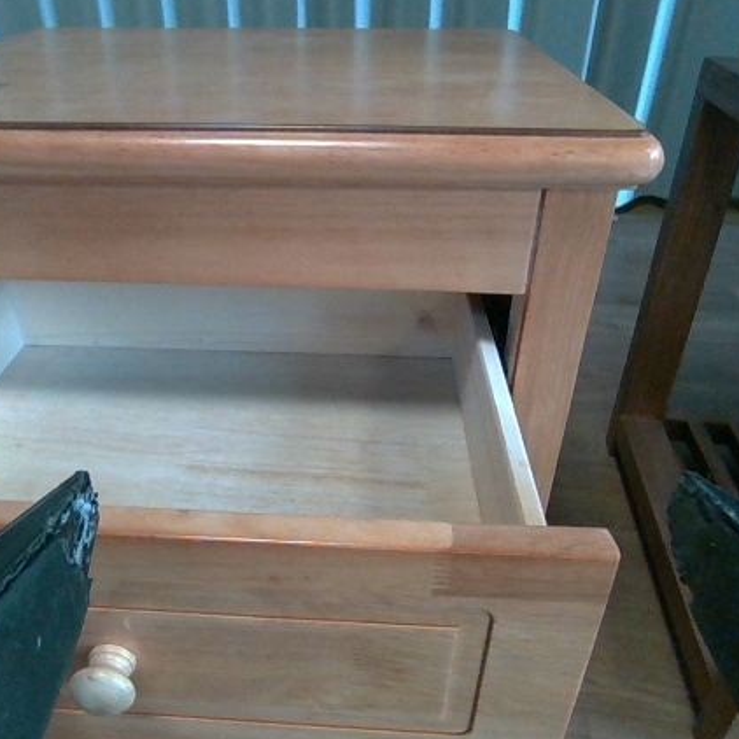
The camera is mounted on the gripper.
Q: The pale knob located at <105, 682> left of the gripper? Return a boolean.
A: true
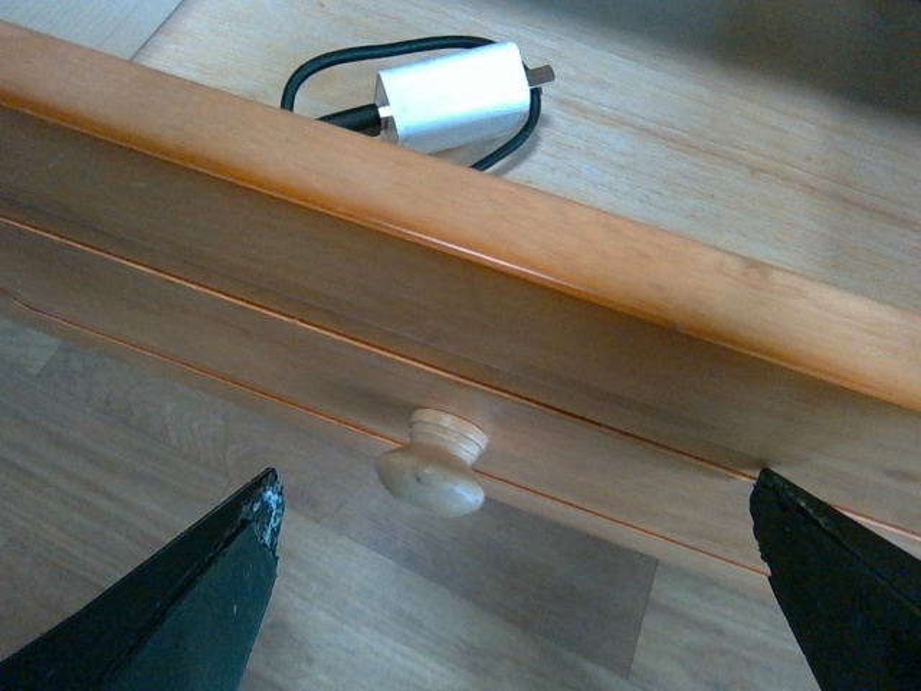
Q: The white charger located at <449, 97> left of the gripper? Return a boolean.
A: true
